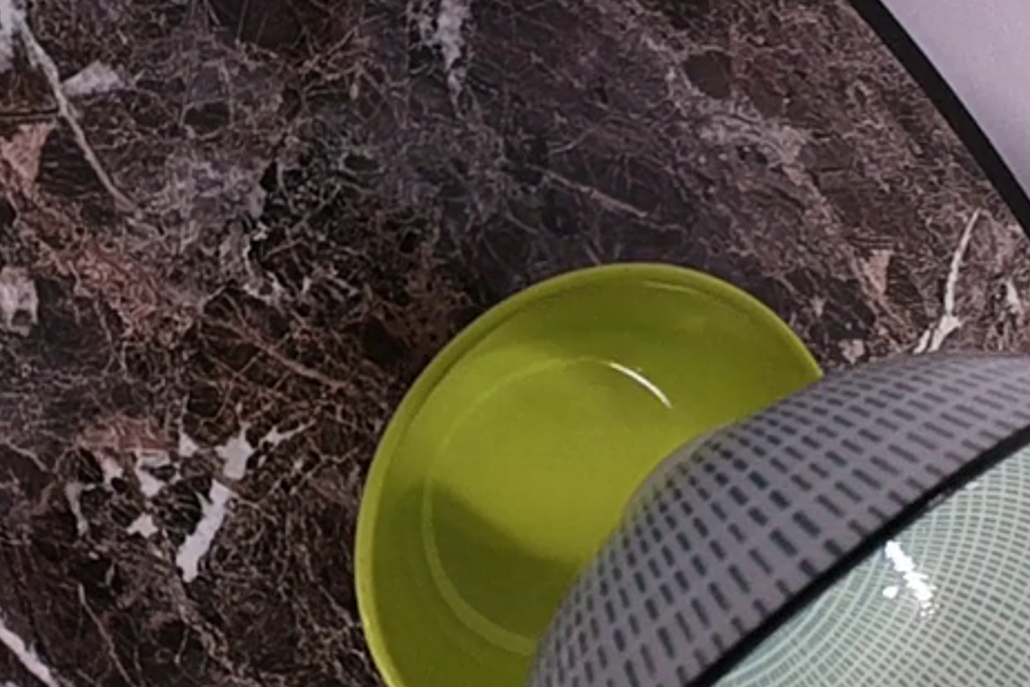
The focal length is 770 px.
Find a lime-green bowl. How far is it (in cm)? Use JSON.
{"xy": [518, 447], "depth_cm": 18.1}
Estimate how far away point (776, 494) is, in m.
0.07
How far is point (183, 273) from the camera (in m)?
0.17
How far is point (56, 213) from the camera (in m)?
0.16
